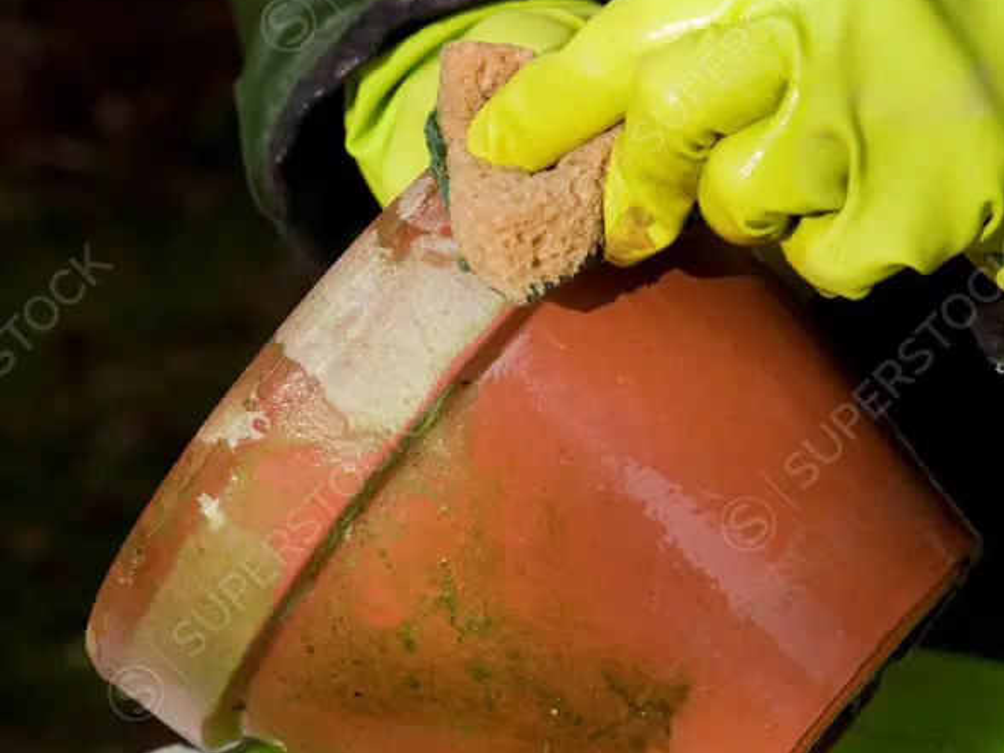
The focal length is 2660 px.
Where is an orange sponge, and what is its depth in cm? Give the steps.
Pixel: (511, 197)
Opposite edges: (451, 43), (557, 284)
Apparent size = sqrt((557 - 451)^2 + (284 - 43)^2) = 263 px
True size ≈ 5.6 cm
Depth = focal length * true size / apparent size = 2660 * 5.6 / 263 = 56.6 cm
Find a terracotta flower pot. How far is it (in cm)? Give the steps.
Pixel: (537, 560)
Opposite edges: (125, 547), (957, 574)
Apparent size = sqrt((957 - 125)^2 + (574 - 547)^2) = 832 px
True size ≈ 18.5 cm
Depth = focal length * true size / apparent size = 2660 * 18.5 / 832 = 59.1 cm
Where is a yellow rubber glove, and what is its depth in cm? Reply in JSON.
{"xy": [815, 98], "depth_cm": 55.4}
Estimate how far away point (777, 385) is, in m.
0.597
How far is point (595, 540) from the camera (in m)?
0.584
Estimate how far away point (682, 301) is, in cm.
59.8
